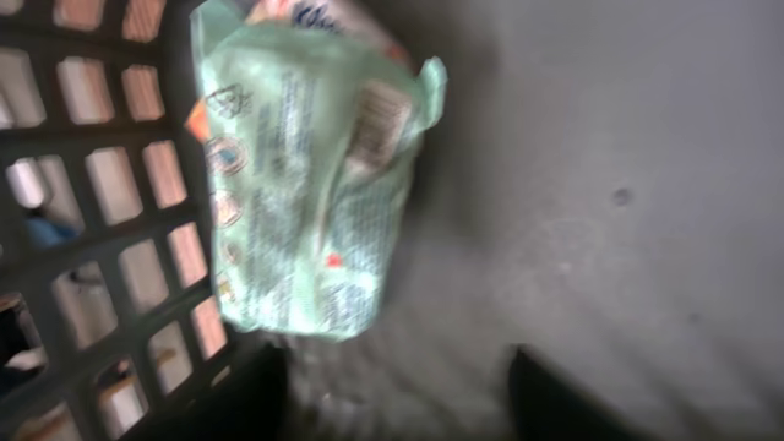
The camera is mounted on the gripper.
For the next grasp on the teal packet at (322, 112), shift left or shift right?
left
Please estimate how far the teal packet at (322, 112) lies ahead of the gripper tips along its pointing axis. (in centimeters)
5.2 cm
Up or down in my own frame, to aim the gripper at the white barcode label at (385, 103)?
up
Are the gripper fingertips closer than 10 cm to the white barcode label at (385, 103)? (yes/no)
yes
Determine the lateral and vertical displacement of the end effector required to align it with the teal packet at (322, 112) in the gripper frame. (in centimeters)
2.1 cm left / 4.9 cm up
